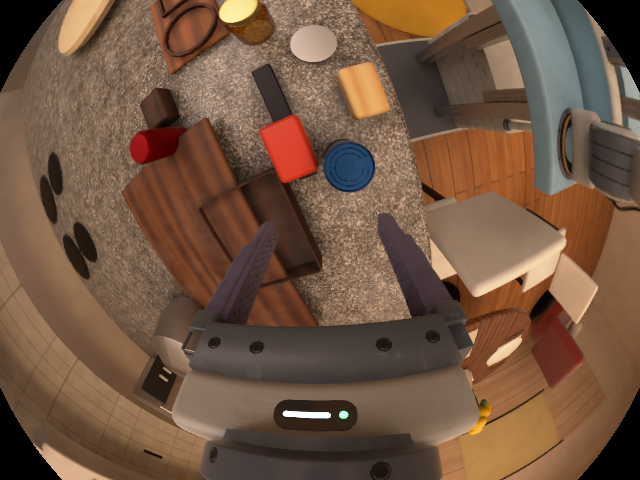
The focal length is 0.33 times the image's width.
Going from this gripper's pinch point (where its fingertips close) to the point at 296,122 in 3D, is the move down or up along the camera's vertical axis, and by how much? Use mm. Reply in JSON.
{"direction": "up", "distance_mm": 148}

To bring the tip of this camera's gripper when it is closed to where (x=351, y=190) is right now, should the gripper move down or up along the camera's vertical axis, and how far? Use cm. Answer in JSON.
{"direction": "up", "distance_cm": 5.5}

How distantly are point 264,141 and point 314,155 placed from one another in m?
0.075

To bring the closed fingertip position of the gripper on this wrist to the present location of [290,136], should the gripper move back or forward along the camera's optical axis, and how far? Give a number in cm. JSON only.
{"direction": "forward", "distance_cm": 9.7}

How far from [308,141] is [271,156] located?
5.6 cm

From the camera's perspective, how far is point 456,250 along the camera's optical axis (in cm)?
56.7

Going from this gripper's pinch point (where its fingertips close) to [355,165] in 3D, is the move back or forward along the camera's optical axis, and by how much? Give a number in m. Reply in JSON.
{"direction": "forward", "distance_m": 0.090}

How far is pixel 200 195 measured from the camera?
36.2 centimetres

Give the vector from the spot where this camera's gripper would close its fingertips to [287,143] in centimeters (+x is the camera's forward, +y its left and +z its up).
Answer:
(10.2, 5.0, 12.2)

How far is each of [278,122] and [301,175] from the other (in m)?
0.084

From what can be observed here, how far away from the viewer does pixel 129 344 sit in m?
1.201

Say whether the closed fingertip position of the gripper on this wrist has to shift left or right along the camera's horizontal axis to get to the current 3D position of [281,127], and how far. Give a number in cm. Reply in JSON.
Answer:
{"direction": "left", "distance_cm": 5.8}

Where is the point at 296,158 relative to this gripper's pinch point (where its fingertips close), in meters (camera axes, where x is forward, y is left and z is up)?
(0.112, 0.038, 0.103)

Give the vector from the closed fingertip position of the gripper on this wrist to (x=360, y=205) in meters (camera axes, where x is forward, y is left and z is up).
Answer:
(0.240, -0.074, 0.057)

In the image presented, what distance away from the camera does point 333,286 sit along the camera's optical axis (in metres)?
0.511

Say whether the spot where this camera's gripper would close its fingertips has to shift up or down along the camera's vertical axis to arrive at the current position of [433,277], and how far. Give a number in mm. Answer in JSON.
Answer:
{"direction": "down", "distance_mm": 28}

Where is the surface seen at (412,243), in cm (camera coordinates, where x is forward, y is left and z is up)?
(11.6, -5.4, -0.2)

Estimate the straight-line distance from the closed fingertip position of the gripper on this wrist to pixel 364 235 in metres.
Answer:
0.286

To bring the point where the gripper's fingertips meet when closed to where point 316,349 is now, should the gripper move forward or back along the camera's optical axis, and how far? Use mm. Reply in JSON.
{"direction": "back", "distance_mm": 114}

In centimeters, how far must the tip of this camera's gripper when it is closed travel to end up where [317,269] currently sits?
27.3
